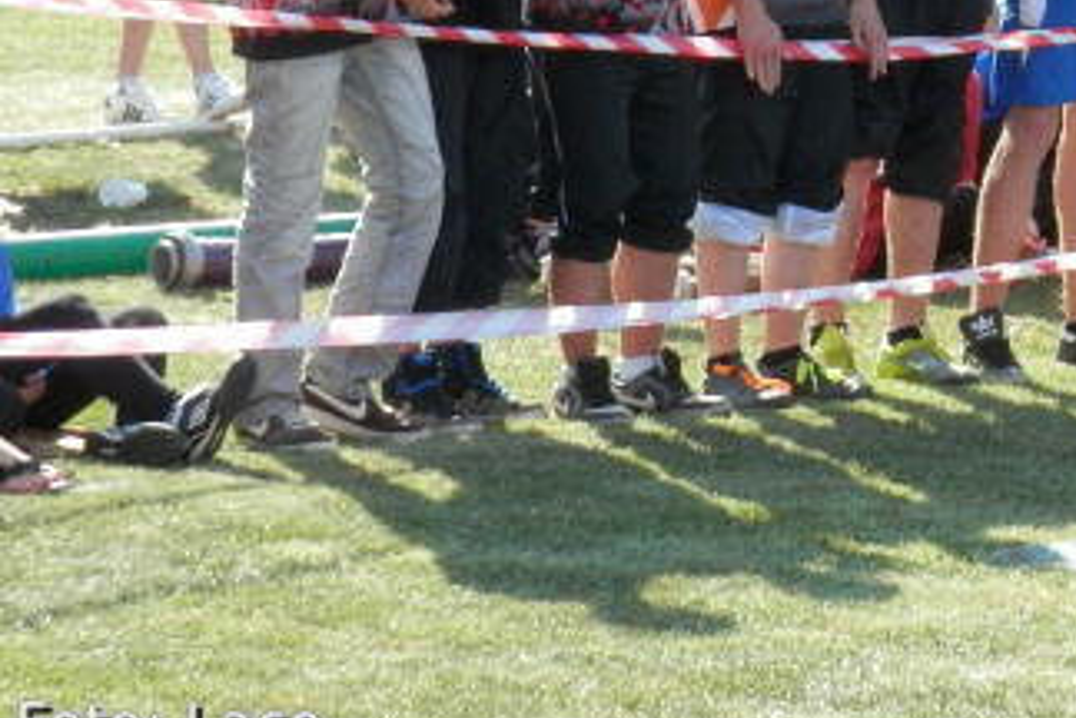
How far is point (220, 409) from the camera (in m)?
12.498
